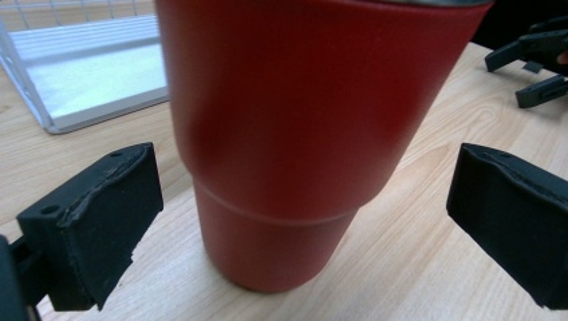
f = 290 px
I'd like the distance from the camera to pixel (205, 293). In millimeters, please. 135 millimeters
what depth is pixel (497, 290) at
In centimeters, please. 15.7 centimeters
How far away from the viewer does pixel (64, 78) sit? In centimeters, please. 21.8 centimeters
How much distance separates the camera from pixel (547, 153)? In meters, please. 0.268 meters
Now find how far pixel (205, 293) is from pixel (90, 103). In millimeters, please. 158 millimeters
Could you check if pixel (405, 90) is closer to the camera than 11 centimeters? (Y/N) Y
